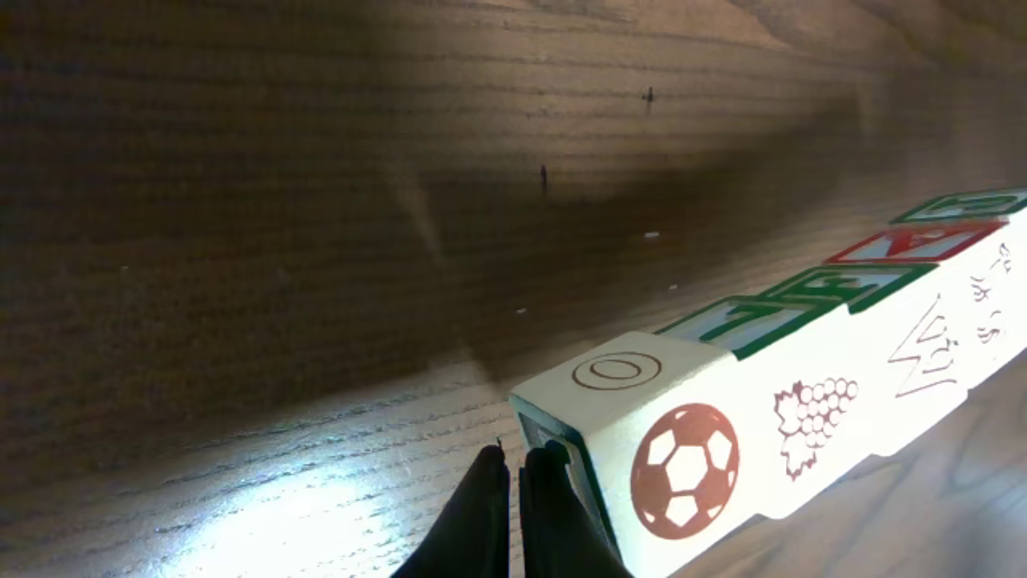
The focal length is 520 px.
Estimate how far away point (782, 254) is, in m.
0.175
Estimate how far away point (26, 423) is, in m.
0.080
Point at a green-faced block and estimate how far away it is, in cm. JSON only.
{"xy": [857, 286], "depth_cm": 10.4}
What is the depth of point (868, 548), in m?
0.251
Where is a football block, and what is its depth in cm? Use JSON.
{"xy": [714, 415], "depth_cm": 8.3}
